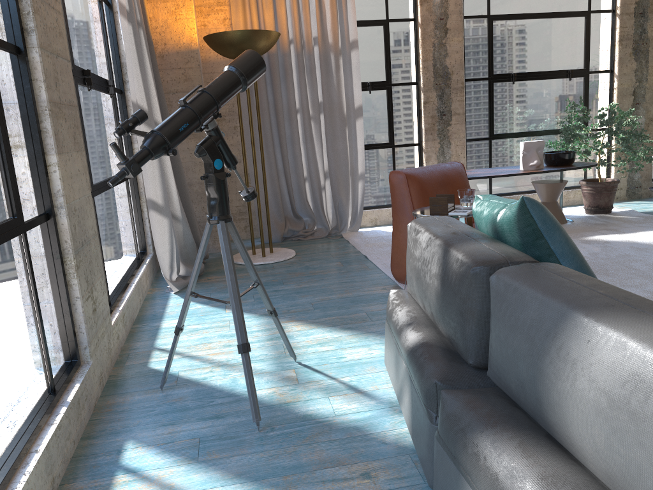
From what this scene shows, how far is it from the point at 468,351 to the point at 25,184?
1.64 m

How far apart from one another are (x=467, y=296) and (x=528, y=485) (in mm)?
600

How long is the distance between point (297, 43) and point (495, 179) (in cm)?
261

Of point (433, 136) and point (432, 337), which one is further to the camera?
point (433, 136)

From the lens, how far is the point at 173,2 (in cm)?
478

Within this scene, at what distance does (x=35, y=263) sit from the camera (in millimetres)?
2054

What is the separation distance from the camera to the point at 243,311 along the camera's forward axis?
137 inches

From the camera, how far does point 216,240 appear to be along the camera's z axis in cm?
523

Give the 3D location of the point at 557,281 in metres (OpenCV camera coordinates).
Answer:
(0.54, 0.08, 1.33)

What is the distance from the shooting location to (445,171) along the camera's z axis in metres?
3.88

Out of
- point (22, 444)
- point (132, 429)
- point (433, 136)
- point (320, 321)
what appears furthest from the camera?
point (433, 136)

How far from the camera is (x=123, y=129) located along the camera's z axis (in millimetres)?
1979

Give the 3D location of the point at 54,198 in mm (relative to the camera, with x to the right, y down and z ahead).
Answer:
(-1083, -187, 2252)

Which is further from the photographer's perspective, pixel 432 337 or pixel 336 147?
pixel 336 147

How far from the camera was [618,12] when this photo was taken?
6055 mm

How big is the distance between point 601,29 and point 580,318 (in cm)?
608

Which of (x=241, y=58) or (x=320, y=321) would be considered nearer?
(x=241, y=58)

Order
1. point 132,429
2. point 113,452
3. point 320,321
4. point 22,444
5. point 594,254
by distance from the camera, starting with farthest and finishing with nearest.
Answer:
point 594,254, point 320,321, point 132,429, point 113,452, point 22,444

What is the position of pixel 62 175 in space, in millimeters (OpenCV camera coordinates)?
(-1056, -277, 2265)

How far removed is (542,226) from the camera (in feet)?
5.66

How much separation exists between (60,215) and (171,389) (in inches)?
34.3

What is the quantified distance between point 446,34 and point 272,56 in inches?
71.4

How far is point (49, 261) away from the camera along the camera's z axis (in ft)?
7.26
